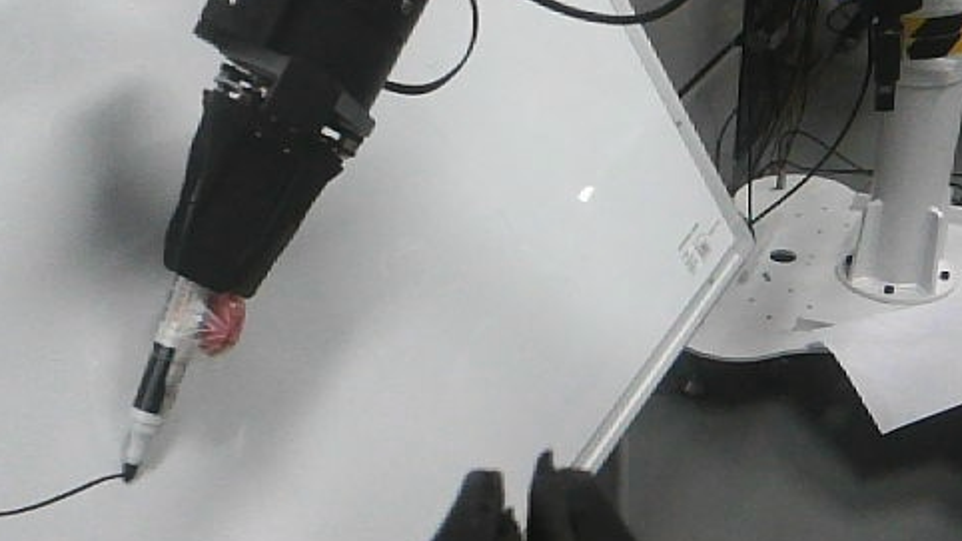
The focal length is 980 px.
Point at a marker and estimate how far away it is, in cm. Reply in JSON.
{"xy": [176, 340], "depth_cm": 39.5}
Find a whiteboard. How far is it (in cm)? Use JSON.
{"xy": [481, 300], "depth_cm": 56.6}
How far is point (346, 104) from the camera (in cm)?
35.3
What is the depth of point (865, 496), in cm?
172.8
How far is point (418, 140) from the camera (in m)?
0.558
